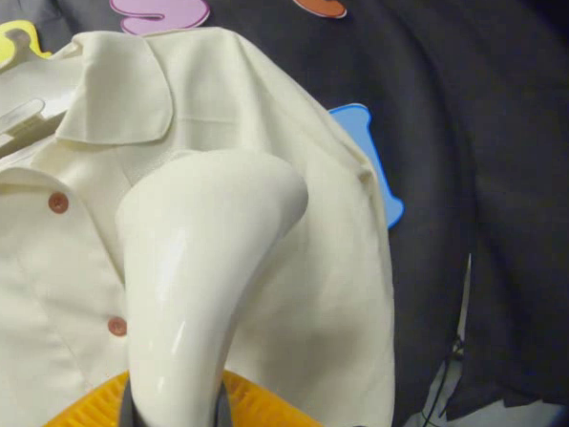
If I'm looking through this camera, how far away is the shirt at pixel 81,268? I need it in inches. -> About 6.3in.
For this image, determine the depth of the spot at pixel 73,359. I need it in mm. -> About 149mm.
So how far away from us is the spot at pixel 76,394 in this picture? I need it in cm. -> About 14.5cm.
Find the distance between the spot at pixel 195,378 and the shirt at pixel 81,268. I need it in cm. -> About 12.1cm.
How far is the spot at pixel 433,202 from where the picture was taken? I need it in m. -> About 0.635m.
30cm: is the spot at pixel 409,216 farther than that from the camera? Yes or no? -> Yes.
